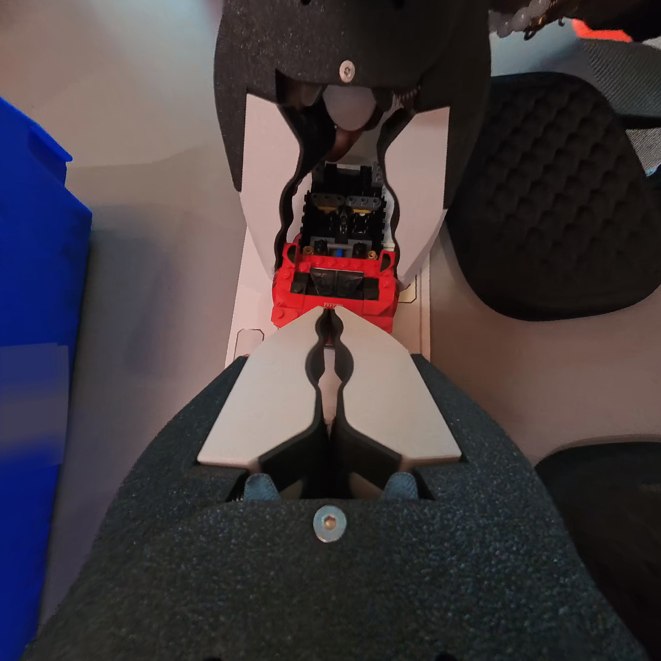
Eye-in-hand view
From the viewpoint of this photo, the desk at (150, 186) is 20.6 centimetres away.
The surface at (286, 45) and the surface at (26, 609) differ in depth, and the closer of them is the surface at (286, 45).
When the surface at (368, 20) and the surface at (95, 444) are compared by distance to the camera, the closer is the surface at (368, 20).
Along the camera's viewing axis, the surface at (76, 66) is 23.4 centimetres out.
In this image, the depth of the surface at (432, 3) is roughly 8.9 centimetres.
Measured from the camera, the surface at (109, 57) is 23.6 centimetres away.
